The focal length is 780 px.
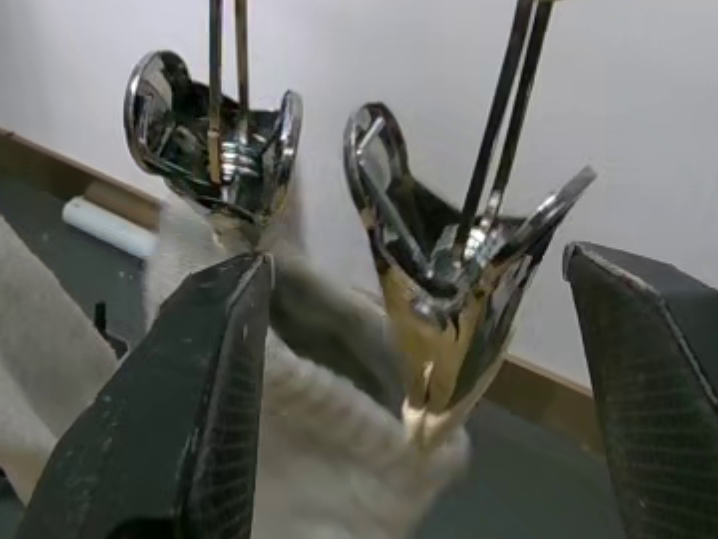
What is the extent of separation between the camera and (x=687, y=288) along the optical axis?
0.082 meters

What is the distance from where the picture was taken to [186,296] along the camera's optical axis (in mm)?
87

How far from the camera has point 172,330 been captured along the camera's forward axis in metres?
0.080

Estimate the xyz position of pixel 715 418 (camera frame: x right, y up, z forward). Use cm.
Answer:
(3.1, -1.3, 6.8)

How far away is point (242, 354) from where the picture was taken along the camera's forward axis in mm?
84

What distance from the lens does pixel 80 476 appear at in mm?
65

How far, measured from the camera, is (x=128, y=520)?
6.1 cm

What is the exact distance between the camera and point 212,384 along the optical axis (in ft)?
0.241

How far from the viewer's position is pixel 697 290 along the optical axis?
8.2 cm

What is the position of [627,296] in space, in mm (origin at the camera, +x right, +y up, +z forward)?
(30, -3, 86)

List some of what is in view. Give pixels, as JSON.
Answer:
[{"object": "empty metal clip", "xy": [461, 260]}, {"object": "light grey sock", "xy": [330, 472]}]
